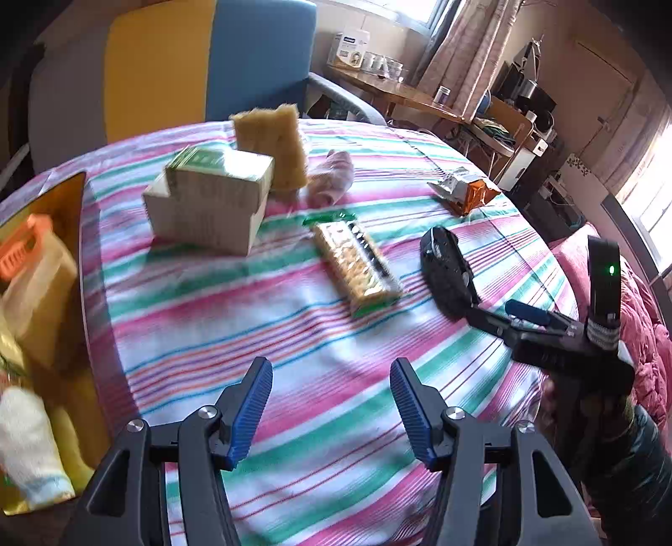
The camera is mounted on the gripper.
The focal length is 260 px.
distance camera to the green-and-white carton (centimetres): 15.5
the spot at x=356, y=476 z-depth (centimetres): 12.7
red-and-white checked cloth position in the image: Red-and-white checked cloth not found
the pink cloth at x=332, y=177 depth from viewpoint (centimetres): 24.3
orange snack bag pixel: x=466, y=191
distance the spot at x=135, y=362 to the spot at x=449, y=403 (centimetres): 22.2
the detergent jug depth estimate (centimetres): Not in the image
